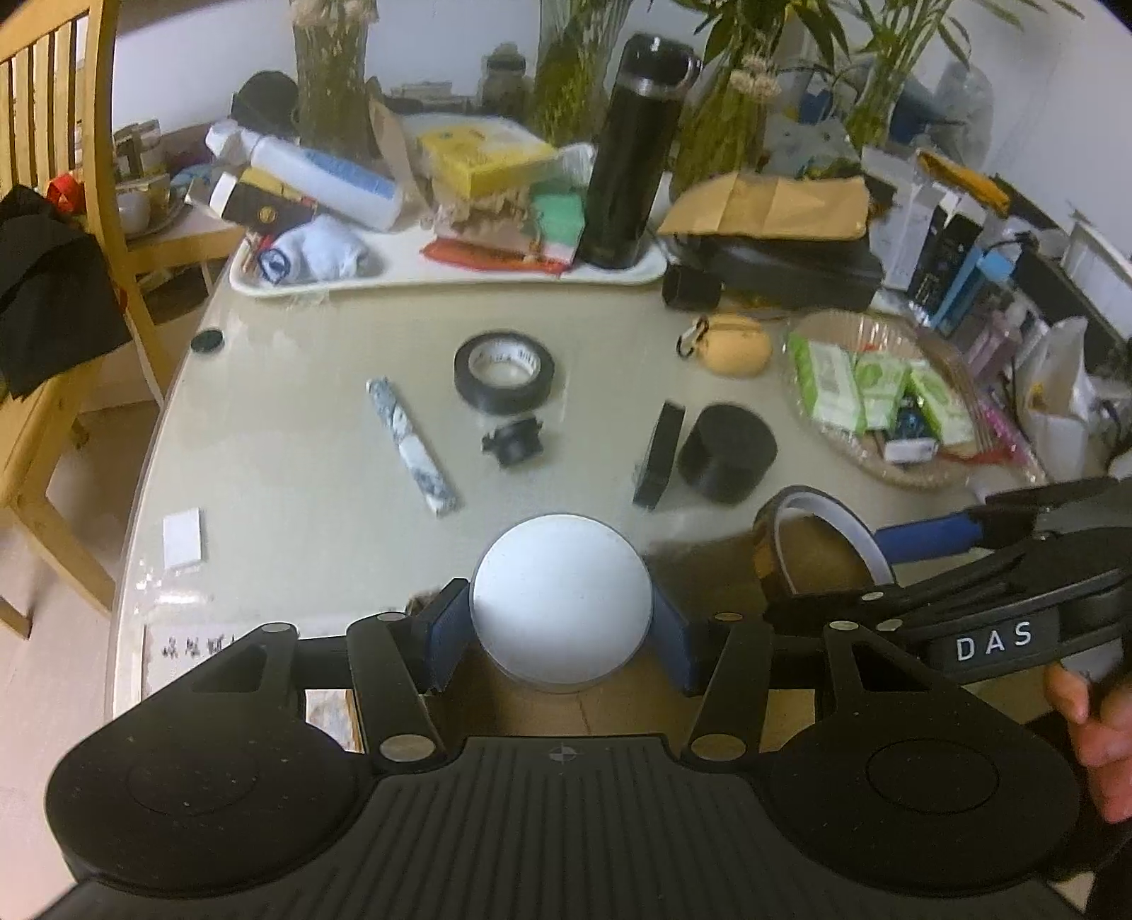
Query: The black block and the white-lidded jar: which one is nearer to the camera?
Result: The white-lidded jar
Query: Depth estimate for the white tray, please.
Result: 42.7 cm
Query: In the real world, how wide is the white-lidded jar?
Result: 5.0 cm
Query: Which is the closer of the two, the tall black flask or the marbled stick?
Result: The marbled stick
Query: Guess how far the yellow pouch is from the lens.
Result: 40.1 cm
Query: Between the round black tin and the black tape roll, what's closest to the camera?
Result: The round black tin
